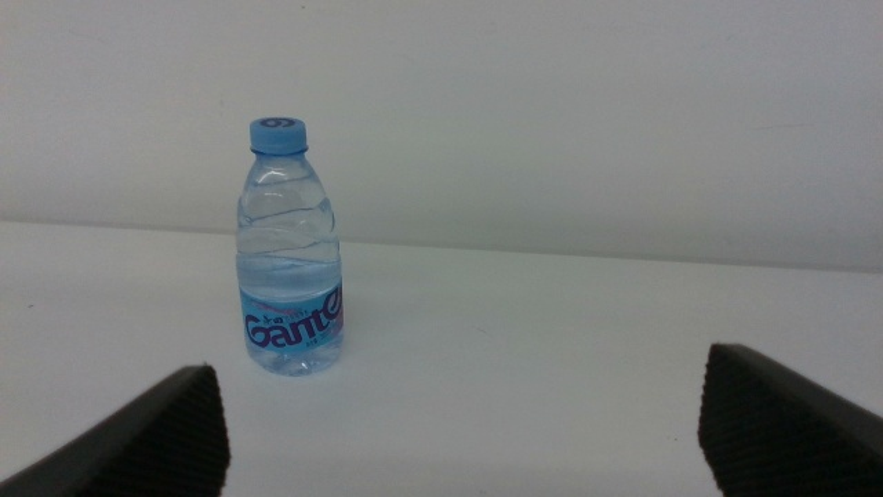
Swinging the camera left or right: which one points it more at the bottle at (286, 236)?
left
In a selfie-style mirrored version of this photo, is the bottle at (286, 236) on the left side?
no
